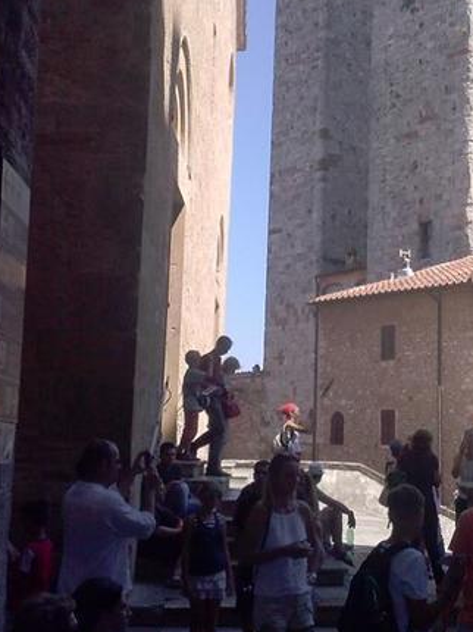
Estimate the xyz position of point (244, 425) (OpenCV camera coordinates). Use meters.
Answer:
(0.26, 3.30, 34.75)

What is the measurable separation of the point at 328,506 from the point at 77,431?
4.25 meters

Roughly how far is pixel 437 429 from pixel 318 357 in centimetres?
492

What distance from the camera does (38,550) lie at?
5562mm

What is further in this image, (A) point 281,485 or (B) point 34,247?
(B) point 34,247

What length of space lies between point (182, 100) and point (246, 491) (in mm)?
6153

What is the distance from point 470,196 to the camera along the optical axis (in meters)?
29.7

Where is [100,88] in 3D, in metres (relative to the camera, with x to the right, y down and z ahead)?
(-1.04, -1.74, 8.70)

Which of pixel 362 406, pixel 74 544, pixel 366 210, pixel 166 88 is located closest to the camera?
pixel 74 544

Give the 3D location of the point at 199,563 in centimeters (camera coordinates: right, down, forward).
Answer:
(-24, 159, 748)

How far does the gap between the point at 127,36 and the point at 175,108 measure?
2.80 m

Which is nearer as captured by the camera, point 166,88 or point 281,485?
point 281,485

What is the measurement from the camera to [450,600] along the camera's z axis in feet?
15.3

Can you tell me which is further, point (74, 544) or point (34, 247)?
point (34, 247)

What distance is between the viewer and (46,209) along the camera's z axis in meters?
8.58

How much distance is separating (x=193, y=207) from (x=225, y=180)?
5.51 meters

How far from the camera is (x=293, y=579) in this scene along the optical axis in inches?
222

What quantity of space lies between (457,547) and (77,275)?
13.4ft

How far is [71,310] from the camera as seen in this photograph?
8505 mm

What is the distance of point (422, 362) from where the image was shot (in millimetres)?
27950

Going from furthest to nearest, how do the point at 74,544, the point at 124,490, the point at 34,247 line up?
the point at 34,247 → the point at 124,490 → the point at 74,544

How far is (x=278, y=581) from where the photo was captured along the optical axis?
18.4 ft

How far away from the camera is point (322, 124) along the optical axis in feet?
118
